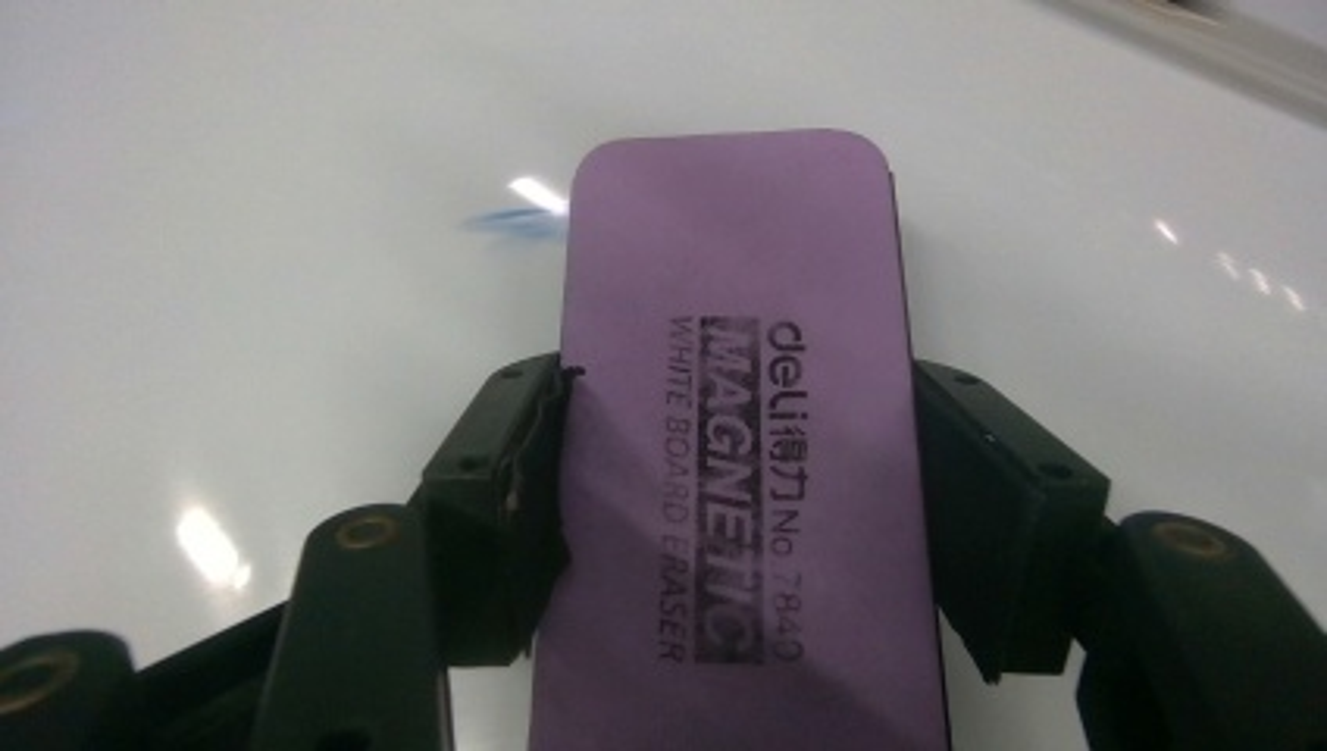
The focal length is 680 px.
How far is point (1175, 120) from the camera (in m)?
0.140
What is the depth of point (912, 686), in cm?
7.4
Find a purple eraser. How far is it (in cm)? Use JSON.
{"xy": [740, 627], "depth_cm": 7.7}
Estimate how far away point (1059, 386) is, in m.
0.124
